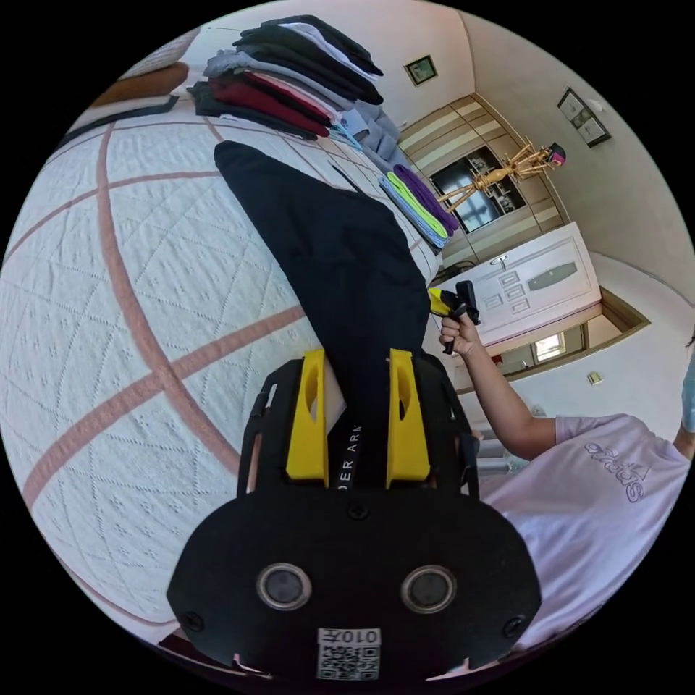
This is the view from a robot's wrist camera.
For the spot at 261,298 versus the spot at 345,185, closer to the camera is the spot at 261,298.
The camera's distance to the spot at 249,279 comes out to 174 mm.
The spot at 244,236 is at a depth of 180 mm.
